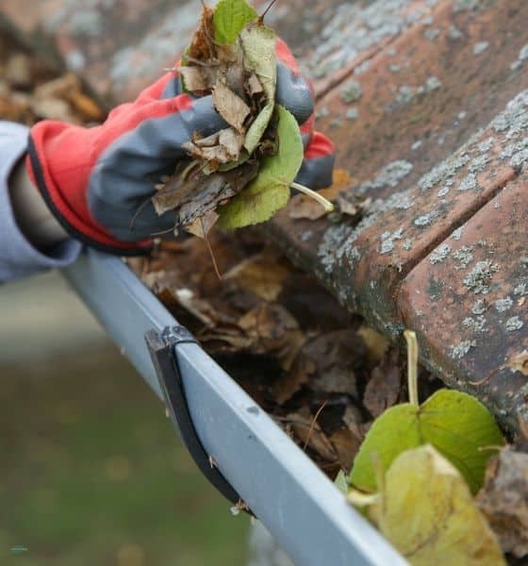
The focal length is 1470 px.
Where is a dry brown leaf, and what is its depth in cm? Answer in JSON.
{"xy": [201, 191], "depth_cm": 81.9}
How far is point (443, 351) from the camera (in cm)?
74.6
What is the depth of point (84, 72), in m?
1.18
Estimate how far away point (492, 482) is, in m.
0.66
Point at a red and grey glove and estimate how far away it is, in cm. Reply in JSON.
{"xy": [143, 157], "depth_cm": 84.2}
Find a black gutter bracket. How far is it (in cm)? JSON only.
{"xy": [179, 403], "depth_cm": 80.1}
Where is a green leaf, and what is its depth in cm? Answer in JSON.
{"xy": [437, 429], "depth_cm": 69.9}
